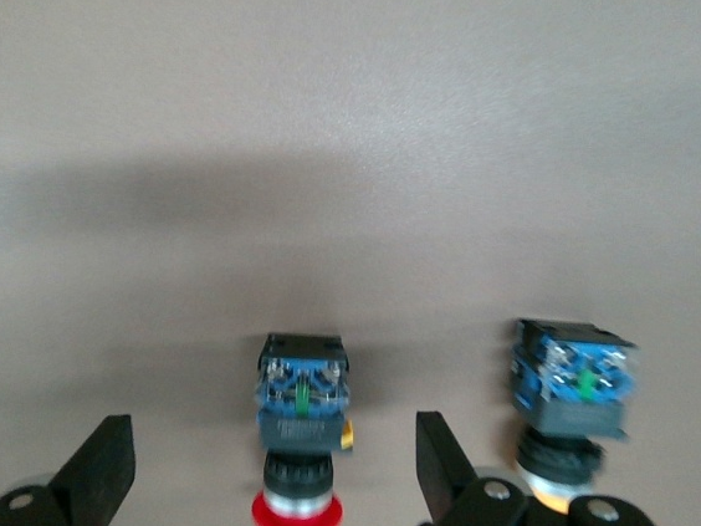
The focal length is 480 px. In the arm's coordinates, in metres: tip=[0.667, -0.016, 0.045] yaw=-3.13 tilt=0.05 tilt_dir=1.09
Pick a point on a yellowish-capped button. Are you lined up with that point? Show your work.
Yellowish-capped button: pixel (571, 412)
Spot straight below the gripper: (278, 396)
Error right in the picture ≈ 0.112 m
Error up in the picture ≈ -0.008 m
Picture right, in the arm's axes = (cos(yaw), sin(yaw)) = (cos(-3.13), sin(-3.13)) = (-1.000, -0.012)
Picture up, in the arm's axes = (-sin(yaw), cos(yaw)) = (0.012, -1.000)
Move = error right × picture right + error up × picture up = 0.112 × (-1.000, -0.012) + (-0.008) × (0.012, -1.000) = (-0.112, 0.007) m
New position = tip + move = (0.667, -0.016) + (-0.112, 0.007) = (0.555, -0.009) m
Distance to move = √((-0.112)² + 0.007²) = 0.112 m
Lined up (within 0.02 m)? 0.112 ≥ 0.02, so no
